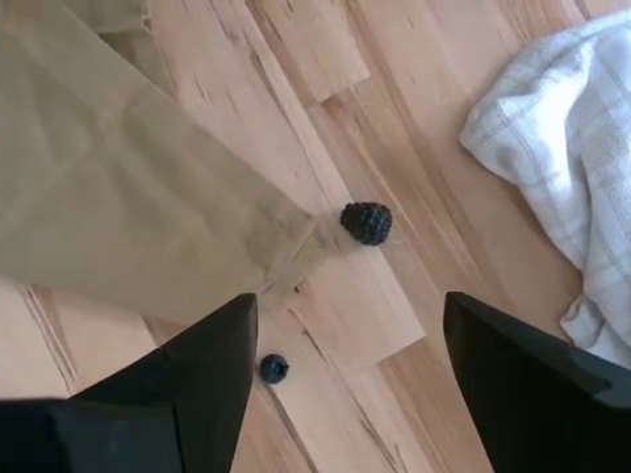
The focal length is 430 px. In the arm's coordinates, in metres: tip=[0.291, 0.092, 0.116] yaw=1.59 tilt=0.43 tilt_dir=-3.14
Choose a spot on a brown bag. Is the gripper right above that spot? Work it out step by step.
Brown bag: pixel (84, 197)
Spot straight below the gripper: (334, 287)
Error right in the picture ~ -0.134 m
Error up in the picture ~ 0.048 m
Picture right, in the arm's axes = (cos(yaw), sin(yaw)) = (cos(1.59), sin(1.59)) = (-0.019, 1.000)
Picture up, in the arm's axes = (-sin(yaw), cos(yaw)) = (-1.000, -0.019)
Move = error right * picture right + error up * picture up = -0.134 * (-0.019, 1.000) + 0.048 * (-1.000, -0.019) = (-0.045, -0.135) m
Goal = tip + move = (0.291, 0.092) + (-0.045, -0.135) = (0.246, -0.043) m
Length of the move = sqrt((-0.045)**2 + (-0.135)**2) = 0.142 m
Lined up (within 0.02 m)? 0.142 >= 0.02, so no
